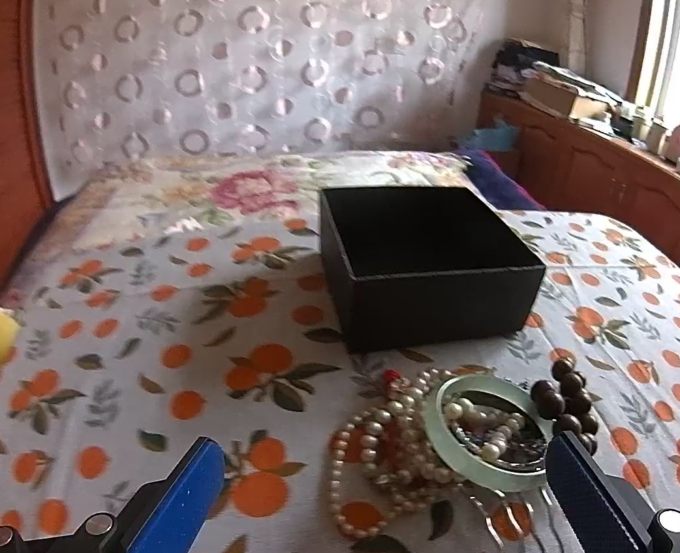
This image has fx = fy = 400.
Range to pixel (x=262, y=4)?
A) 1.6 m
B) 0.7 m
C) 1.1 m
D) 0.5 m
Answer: A
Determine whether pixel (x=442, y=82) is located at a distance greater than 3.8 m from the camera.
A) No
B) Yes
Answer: A
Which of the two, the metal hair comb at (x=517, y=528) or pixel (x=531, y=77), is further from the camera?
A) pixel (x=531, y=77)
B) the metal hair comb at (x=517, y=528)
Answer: A
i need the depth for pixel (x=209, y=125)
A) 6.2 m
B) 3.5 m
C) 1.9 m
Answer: C
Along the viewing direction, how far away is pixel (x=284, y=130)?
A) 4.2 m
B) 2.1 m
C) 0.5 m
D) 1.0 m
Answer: B
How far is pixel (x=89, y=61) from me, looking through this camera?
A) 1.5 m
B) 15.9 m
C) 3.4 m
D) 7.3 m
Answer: A
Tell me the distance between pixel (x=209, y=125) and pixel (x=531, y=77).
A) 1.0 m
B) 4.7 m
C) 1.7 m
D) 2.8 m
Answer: C
